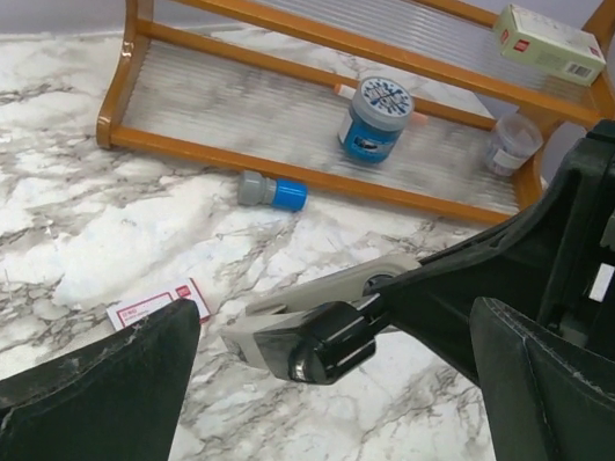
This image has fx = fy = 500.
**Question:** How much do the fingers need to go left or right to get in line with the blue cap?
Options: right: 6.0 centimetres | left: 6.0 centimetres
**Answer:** left: 6.0 centimetres

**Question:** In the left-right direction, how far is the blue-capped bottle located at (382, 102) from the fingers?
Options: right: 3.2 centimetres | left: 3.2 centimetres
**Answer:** right: 3.2 centimetres

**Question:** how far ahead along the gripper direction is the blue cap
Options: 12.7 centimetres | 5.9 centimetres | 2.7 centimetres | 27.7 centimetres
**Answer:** 27.7 centimetres

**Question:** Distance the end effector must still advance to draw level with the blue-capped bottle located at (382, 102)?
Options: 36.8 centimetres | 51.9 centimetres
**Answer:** 36.8 centimetres

